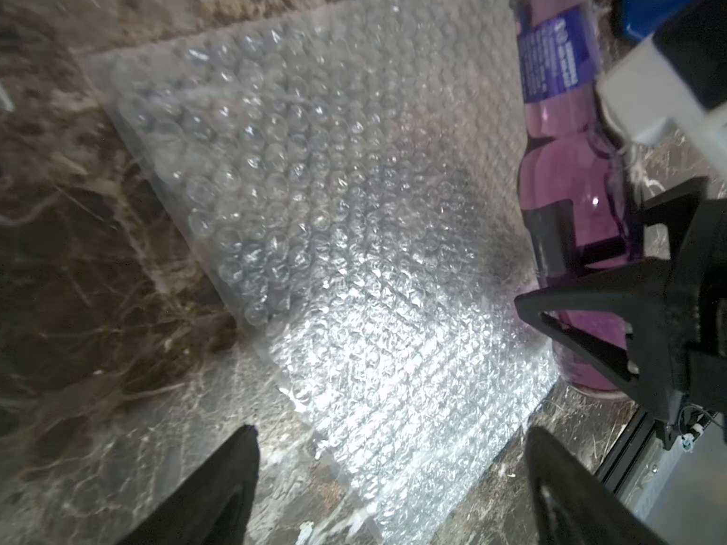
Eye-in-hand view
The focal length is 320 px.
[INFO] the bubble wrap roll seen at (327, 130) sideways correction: Left by 0.028 metres
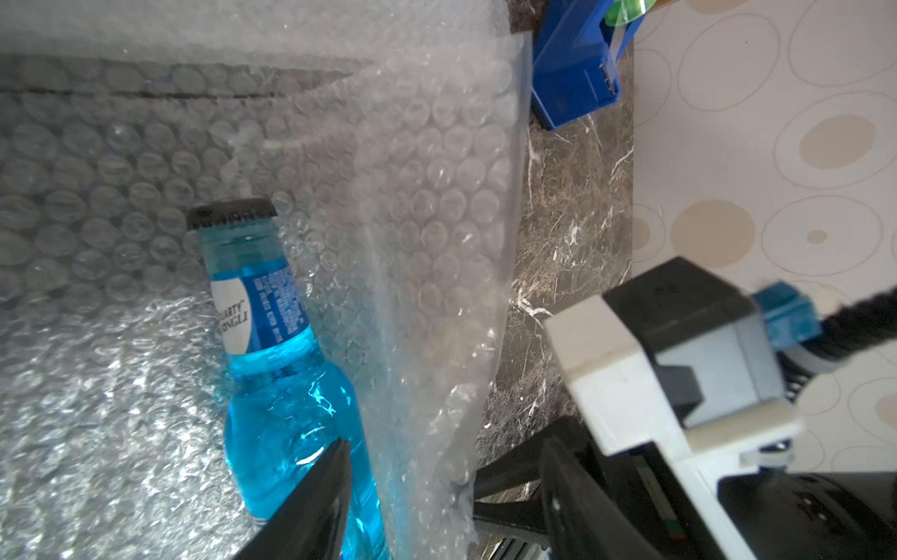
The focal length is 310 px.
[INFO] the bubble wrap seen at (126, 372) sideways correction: Left by 0.124 metres
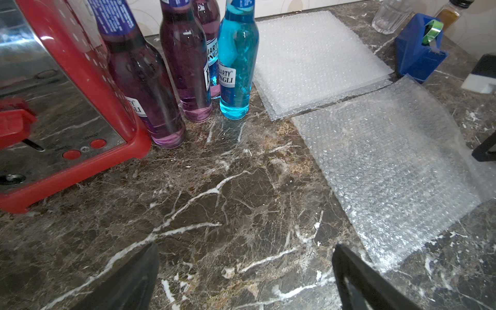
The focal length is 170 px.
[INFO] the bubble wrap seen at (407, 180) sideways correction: Right by 0.282 metres
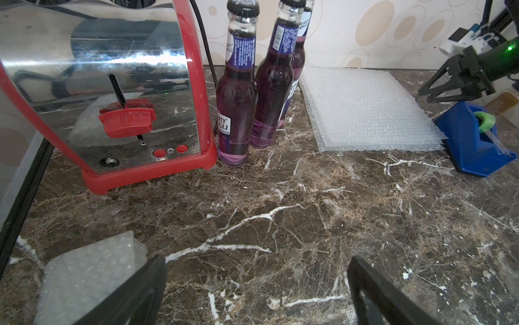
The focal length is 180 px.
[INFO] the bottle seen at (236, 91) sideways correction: Left by 0.023 metres
